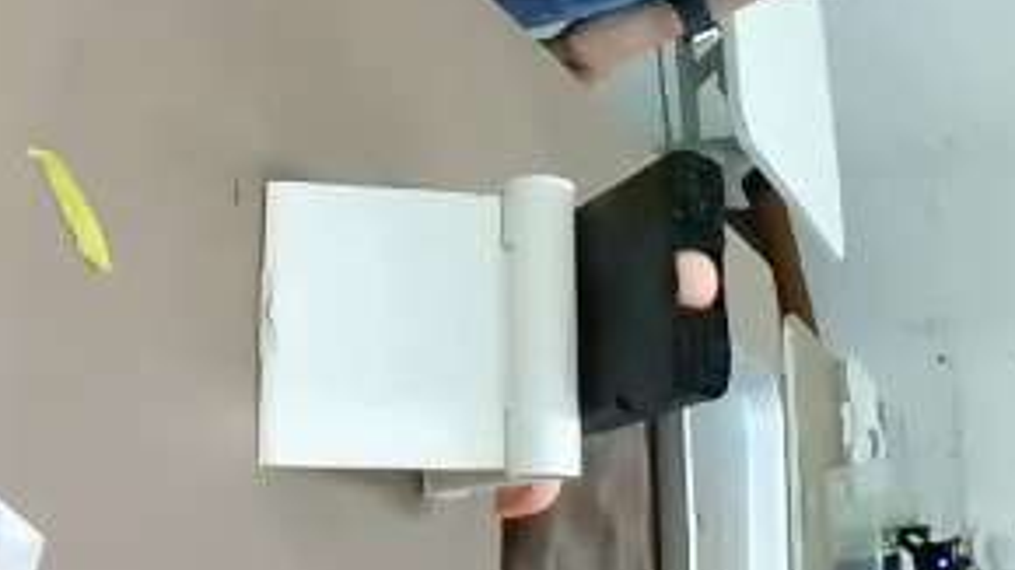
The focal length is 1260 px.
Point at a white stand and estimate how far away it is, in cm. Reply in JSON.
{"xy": [418, 309], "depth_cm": 44.4}
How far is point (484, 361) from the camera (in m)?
0.444
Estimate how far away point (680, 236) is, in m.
0.400
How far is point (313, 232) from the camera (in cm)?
44.2
